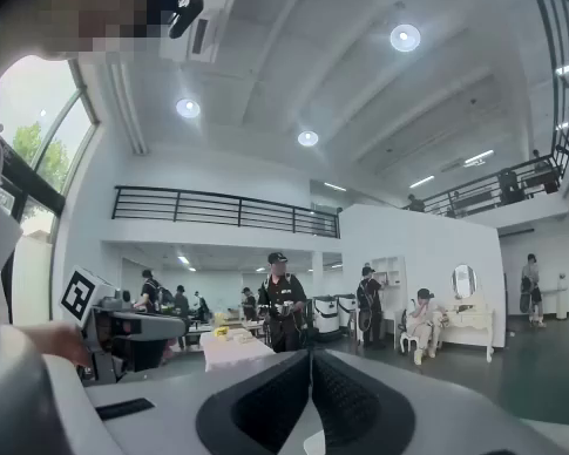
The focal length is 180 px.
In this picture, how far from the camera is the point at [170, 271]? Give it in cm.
634.0
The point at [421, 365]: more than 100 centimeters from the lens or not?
Yes
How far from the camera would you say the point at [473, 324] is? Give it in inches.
56.4
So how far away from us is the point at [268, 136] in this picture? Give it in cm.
551.7
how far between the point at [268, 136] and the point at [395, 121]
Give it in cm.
401.4
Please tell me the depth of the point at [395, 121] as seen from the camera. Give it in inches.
181.7
